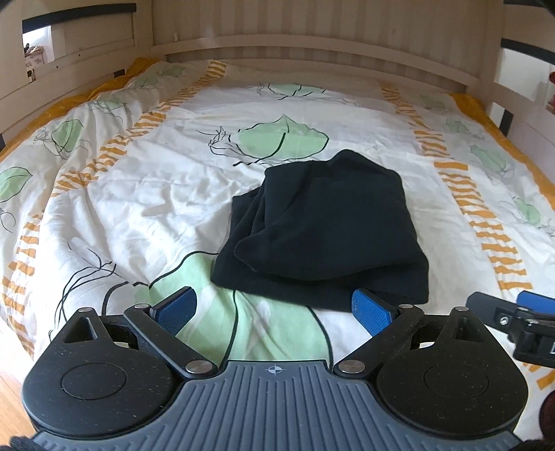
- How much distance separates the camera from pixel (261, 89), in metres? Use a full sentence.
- The range from the camera to pixel (261, 89) is 0.884 metres.
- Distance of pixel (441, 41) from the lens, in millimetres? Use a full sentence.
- The camera sees pixel (441, 41) at a depth of 826 millimetres.
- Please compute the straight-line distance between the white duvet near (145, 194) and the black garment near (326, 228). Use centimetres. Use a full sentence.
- A straight line from the white duvet near (145, 194) to the black garment near (326, 228) would be 31.0 centimetres long.
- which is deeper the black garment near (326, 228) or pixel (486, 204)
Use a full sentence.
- Comparing pixel (486, 204) and the black garment near (326, 228), the more distant object is pixel (486, 204).
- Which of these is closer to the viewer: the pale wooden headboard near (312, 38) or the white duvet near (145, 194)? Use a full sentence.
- Comparing the pale wooden headboard near (312, 38) and the white duvet near (145, 194), the smaller distance from the camera belongs to the white duvet.
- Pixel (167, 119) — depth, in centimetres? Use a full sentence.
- Seen from the camera, pixel (167, 119) lies at a depth of 67.1 centimetres.
